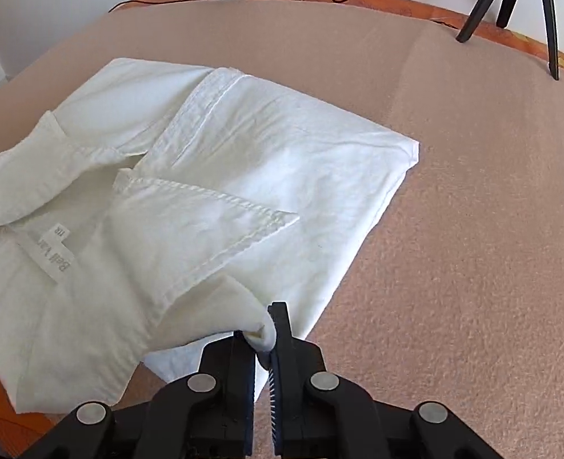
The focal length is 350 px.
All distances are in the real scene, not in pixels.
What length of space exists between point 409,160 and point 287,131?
0.232ft

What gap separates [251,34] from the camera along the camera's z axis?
13.78 inches

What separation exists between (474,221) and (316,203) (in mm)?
100

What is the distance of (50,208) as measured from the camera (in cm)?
16.9

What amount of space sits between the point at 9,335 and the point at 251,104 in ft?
0.601

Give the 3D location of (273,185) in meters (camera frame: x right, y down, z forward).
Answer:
(-0.004, -0.021, 0.171)

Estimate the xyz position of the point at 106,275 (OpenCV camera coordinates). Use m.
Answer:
(-0.072, 0.019, 0.133)

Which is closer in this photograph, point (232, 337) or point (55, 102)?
point (232, 337)

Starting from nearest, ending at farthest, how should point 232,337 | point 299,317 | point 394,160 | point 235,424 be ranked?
1. point 235,424
2. point 232,337
3. point 299,317
4. point 394,160

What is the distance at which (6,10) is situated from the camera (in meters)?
0.802

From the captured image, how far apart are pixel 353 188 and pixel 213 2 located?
44.5cm

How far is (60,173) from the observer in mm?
174

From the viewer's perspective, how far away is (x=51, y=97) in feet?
1.113

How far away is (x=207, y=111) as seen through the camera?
0.202m

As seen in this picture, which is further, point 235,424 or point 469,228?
point 469,228

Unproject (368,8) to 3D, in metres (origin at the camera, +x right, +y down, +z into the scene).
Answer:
(0.116, -0.282, 0.383)

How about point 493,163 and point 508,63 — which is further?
point 508,63

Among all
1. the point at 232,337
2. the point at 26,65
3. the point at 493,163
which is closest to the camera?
the point at 232,337

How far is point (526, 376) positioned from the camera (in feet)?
0.435

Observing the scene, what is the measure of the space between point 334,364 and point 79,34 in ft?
2.167

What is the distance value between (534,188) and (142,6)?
65.7cm

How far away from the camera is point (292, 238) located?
0.523 ft

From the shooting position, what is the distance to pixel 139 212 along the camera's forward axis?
0.143 meters
